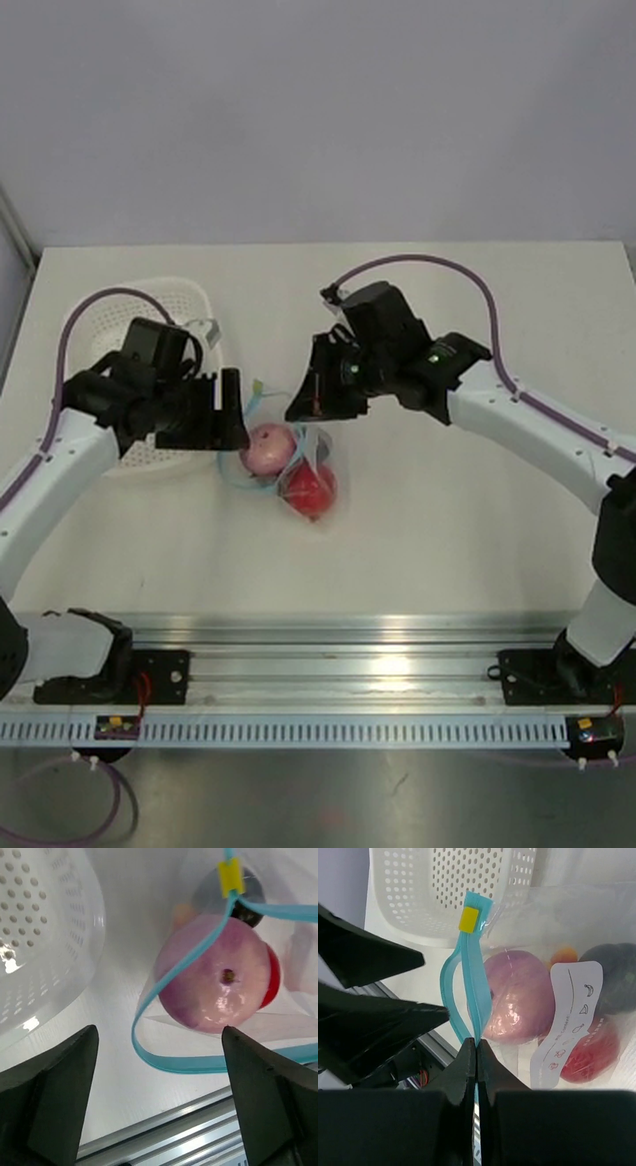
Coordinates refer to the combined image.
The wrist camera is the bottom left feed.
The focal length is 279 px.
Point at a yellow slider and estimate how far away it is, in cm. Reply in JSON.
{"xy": [230, 877], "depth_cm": 11.3}
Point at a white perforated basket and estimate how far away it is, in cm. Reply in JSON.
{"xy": [15, 945], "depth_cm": 24.4}
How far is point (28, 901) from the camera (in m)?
0.24
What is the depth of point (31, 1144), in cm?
7.2
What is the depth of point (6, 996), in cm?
23.6
